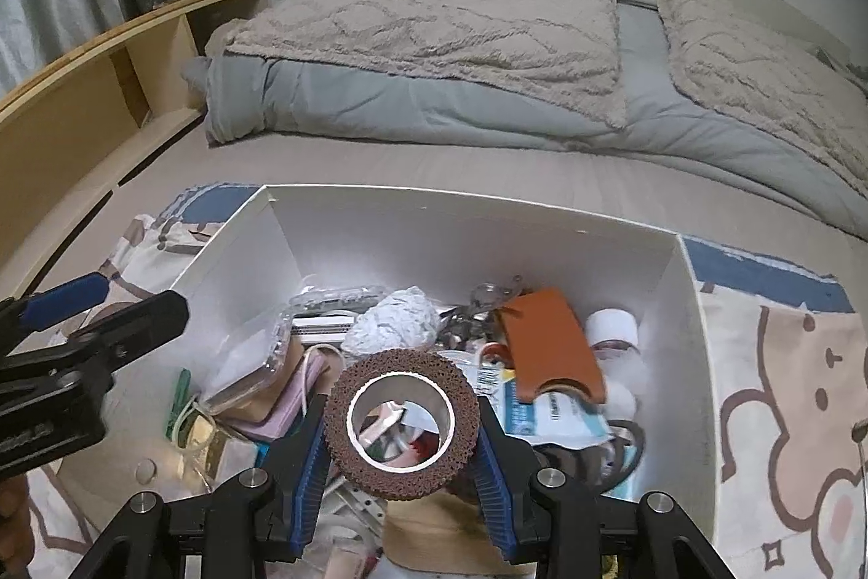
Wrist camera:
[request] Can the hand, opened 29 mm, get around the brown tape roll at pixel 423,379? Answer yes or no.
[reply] no
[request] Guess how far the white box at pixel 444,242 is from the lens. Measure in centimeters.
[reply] I'd estimate 26.4 cm.
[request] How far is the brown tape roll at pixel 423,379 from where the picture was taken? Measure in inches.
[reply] Roughly 4.2 in.
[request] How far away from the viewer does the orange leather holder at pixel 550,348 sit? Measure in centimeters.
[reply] 19.8 cm from the camera.
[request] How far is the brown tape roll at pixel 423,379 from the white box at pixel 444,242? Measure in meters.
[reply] They're about 0.172 m apart.
